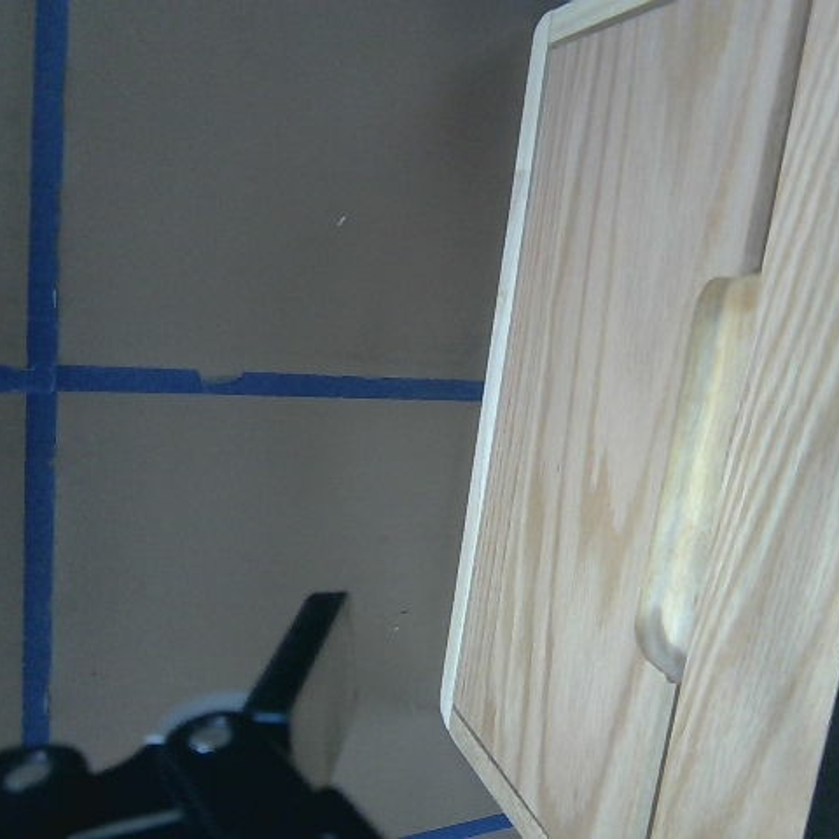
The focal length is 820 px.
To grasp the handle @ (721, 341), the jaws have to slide right.
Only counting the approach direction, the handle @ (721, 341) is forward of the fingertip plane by 96mm.
